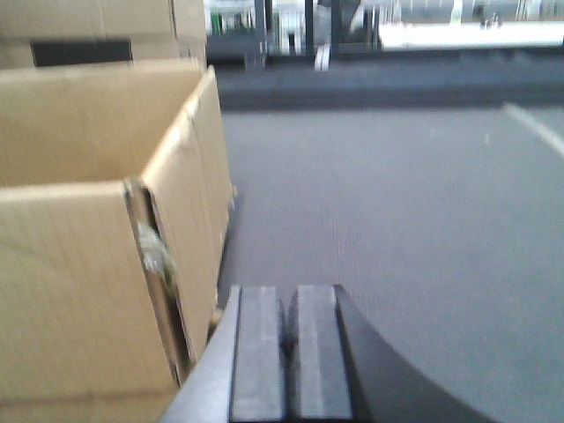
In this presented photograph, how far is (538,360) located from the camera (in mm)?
342

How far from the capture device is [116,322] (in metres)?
0.251

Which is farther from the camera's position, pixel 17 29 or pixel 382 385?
pixel 17 29

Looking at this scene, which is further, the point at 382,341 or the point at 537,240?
the point at 537,240

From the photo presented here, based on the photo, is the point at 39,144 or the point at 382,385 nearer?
the point at 382,385

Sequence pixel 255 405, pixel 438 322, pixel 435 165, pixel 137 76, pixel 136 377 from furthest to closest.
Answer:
pixel 435 165
pixel 137 76
pixel 438 322
pixel 136 377
pixel 255 405

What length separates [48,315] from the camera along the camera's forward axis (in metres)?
0.247

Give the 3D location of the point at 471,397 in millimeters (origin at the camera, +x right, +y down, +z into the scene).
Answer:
(138, 146, 317)

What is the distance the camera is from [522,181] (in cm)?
60.6

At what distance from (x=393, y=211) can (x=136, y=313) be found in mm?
382

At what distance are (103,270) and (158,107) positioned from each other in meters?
0.292

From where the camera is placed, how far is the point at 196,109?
1.188 ft

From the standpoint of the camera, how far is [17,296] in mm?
239

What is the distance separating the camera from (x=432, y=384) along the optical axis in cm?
7.2

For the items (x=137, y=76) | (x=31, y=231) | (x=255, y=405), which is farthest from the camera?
(x=137, y=76)

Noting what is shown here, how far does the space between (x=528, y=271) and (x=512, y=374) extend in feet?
0.455

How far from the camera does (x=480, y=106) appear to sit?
2.927 feet

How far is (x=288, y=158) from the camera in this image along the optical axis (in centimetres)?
71.6

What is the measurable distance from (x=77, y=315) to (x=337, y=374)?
0.699ft

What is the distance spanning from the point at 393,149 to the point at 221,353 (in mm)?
682

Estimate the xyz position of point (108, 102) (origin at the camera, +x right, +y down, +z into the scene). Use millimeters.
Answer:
(-189, -103, 483)

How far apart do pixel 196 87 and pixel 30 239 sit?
293mm

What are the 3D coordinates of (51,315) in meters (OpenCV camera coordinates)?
(-0.128, 0.067, 0.246)
